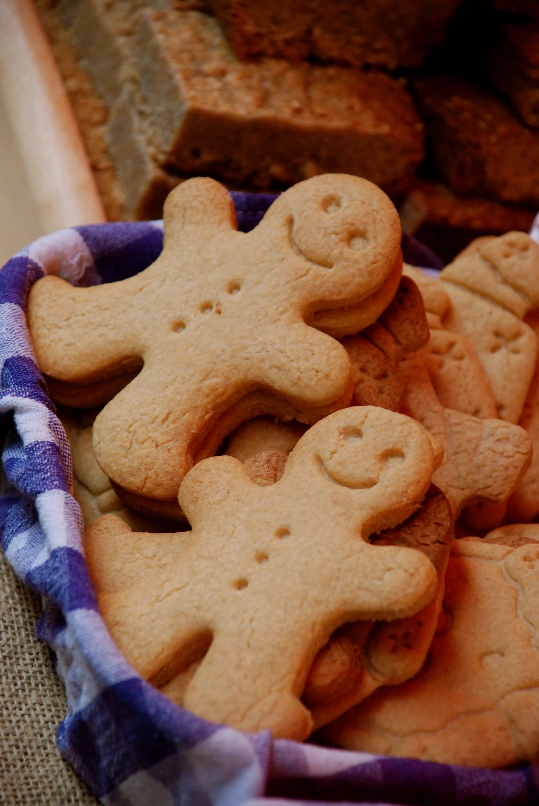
Q1. Depth estimate for the golden brown cookie at (x=215, y=319), please.
A1. ~30.9 centimeters

Q2. Depth estimate for the cookie partially hidden at (x=277, y=571), please.
A2. ~27.0 centimeters

Q3. 10 centimeters of clearance, enough for the golden brown cookie at (x=215, y=319)?
A3. yep

